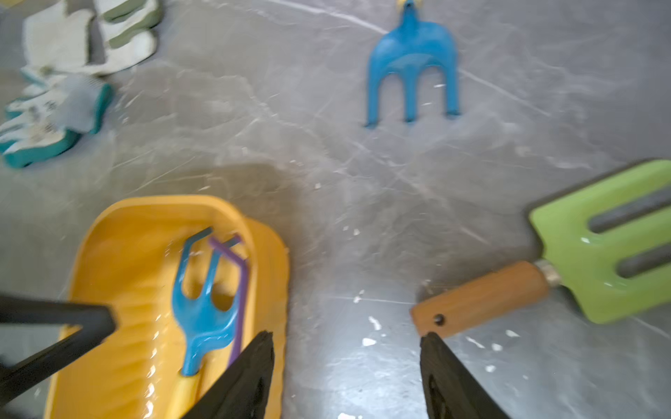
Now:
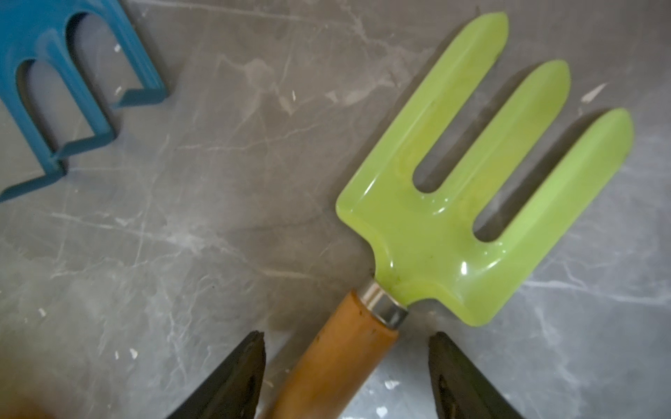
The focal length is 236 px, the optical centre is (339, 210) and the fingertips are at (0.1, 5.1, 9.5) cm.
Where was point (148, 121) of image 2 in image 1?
[436, 124]
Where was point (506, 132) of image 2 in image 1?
[656, 225]
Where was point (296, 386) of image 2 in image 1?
[477, 286]
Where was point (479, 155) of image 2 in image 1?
[635, 228]
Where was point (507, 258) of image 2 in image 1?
[630, 294]
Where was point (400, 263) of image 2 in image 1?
[560, 261]
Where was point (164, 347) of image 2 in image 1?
[376, 238]
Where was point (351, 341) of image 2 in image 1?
[525, 279]
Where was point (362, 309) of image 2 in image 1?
[536, 267]
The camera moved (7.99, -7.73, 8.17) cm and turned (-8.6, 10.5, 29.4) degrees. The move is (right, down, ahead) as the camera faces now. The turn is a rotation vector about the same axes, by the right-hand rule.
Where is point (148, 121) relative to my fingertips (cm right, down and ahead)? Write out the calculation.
Same point in image 1: (436, 124)
Lens distortion: small
Corrected for the turn = (436, 124) rotated by (8.6, -10.5, -29.4) degrees = (331, 59)
Parallax in x = 331 − 148 = 183 px
Pixels from centre = 331 − 339 = -8 px
Depth = (focal length × move right − pixels from centre × move ahead) ÷ parallax = (236 × 7.99 − (-8) × 8.17) ÷ 183 = (1885.64 − (-65.36)) ÷ 183 = 1951 ÷ 183 = 10.7 cm
Right of the camera ≈ -8.7 cm
Down from the camera ≈ -3.8 cm
From the fingertips = (right, down, depth) − fingertips = (-8.7, -3.8, 10.7) − (0.1, 5.1, 9.5) = (-8.8, -8.9, 1.2) cm
Would closing now pinch that exact spot? no
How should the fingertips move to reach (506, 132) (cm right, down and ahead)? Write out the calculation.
Same point in image 1: (656, 225)
Lens distortion: small, but non-square pixels can throw off triangulation
Depth by eye ≈ 8.4 cm
Right of the camera ≈ 5.9 cm
Down from the camera ≈ -2.6 cm
From the fingertips = (right, down, depth) − fingertips = (5.9, -2.6, 8.4) − (0.1, 5.1, 9.5) = (5.8, -7.7, -1.1) cm
Would closing now pinch that exact spot? no
